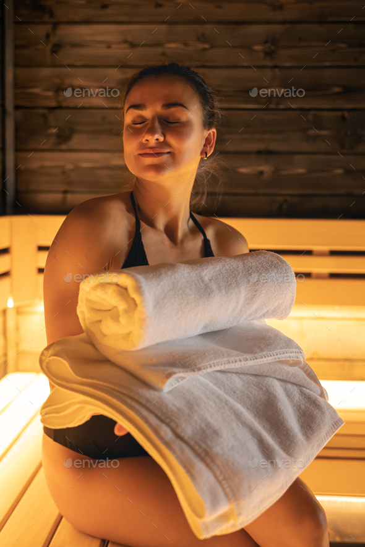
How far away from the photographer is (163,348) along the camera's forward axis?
585 millimetres

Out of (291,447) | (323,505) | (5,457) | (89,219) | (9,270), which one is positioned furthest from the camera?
(9,270)

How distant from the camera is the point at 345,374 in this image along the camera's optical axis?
192 centimetres

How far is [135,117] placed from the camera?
0.89 m

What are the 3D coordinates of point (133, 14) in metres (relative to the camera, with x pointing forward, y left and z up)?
(1.81, 0.21, 1.13)

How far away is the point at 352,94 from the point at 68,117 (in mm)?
1272

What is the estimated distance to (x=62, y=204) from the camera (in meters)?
1.94

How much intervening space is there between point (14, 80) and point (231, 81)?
3.18 feet

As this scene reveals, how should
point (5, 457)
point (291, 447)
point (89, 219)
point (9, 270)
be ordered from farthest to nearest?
point (9, 270)
point (5, 457)
point (89, 219)
point (291, 447)

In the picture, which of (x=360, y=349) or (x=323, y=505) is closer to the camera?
(x=323, y=505)

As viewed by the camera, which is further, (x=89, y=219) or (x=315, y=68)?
(x=315, y=68)

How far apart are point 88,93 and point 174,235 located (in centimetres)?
116

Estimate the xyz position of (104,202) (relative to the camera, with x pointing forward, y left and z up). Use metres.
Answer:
(0.91, 0.17, 0.16)

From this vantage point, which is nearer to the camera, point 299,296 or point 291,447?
point 291,447

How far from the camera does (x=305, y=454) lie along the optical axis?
0.62m

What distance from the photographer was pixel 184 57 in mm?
1824

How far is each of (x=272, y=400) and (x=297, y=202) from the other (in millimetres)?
1433

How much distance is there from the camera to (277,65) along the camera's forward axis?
184 cm

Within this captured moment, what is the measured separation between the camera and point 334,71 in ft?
6.04

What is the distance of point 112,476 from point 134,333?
1.13 feet

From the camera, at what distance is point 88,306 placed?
0.61 metres

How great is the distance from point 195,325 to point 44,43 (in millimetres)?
1756

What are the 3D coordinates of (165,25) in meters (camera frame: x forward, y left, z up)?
(1.81, 0.07, 1.08)
